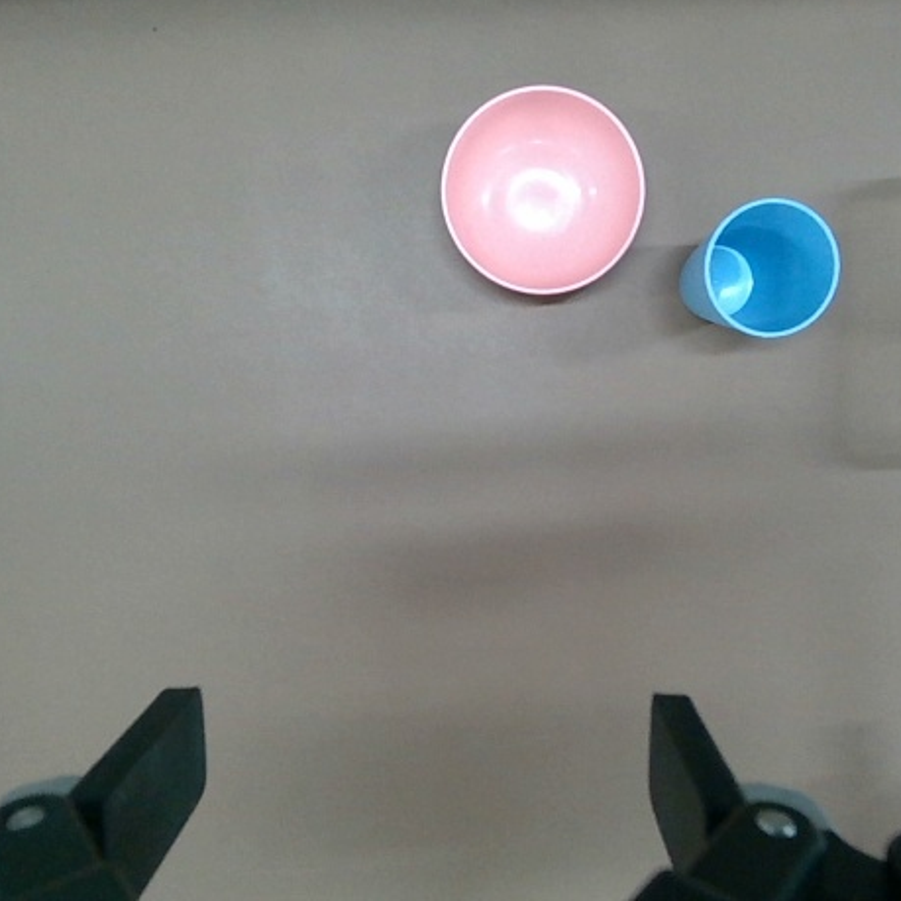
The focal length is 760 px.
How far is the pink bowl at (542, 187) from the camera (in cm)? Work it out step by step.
Physical span ≈ 13.6 cm
Edges: (542, 87), (542, 295)
Span in pixels = 295 - 87 = 208 px
Distance from the camera = focal length · physical span / span in pixels = 760 · 13.6 / 208 = 49.7 cm
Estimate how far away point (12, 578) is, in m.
0.577
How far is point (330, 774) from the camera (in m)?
0.599
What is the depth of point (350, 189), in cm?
55.2
